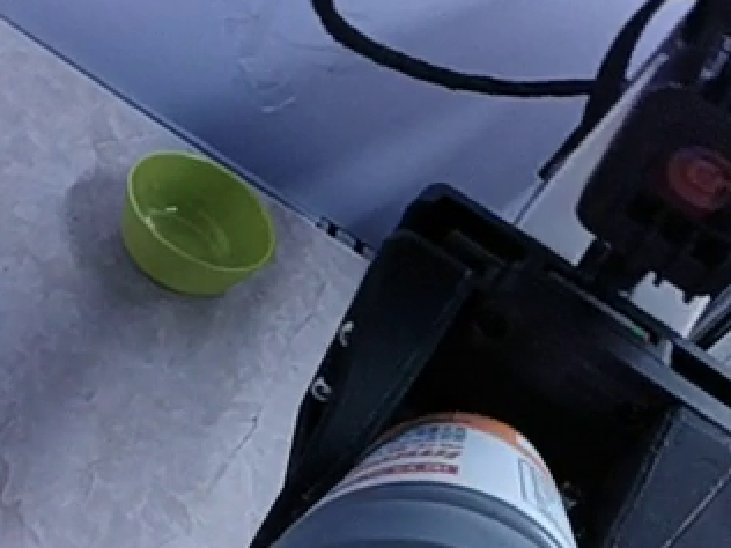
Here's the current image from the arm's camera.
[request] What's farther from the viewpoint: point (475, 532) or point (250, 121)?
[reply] Point (250, 121).
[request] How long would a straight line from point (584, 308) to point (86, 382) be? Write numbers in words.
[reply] Three hundred fifty millimetres.
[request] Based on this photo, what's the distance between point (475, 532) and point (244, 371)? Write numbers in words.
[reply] Four hundred sixty-three millimetres.
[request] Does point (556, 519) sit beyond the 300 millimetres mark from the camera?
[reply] No.
